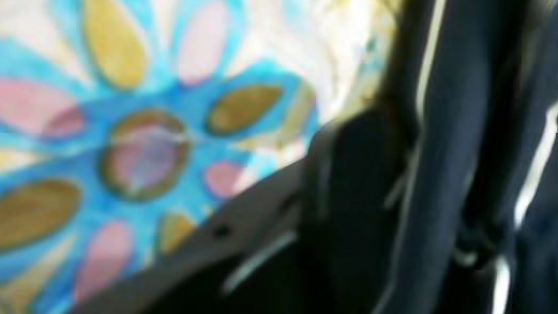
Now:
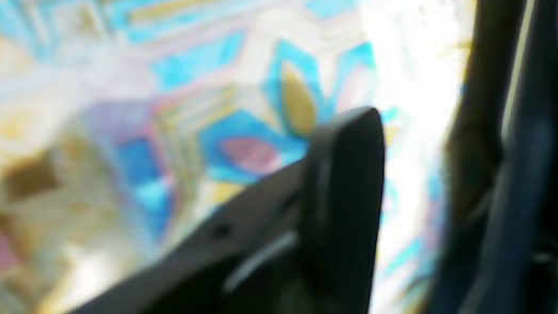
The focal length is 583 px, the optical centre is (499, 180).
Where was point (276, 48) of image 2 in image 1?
out of view
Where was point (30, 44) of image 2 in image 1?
out of view
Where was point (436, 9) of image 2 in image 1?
out of view
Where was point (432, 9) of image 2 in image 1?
out of view
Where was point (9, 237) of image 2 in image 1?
out of view
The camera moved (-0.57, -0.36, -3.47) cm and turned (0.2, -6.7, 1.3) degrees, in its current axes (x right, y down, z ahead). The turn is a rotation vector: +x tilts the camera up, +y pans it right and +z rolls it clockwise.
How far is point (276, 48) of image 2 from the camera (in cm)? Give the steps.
Match in image 1: out of view, so can't triangulate
Depth by eye ≈ 13.4 cm
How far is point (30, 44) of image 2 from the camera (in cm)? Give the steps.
Match in image 1: out of view, so can't triangulate
Depth by eye ≈ 9.7 cm
